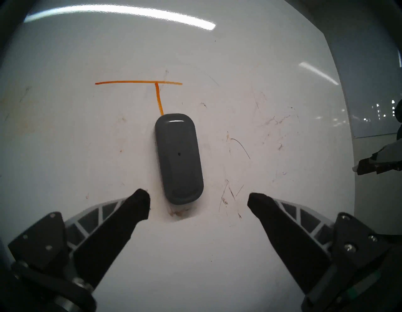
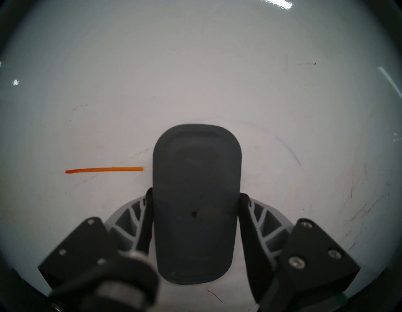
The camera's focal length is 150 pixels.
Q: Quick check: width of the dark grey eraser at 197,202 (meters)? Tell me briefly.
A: Somewhere near 0.057 m.
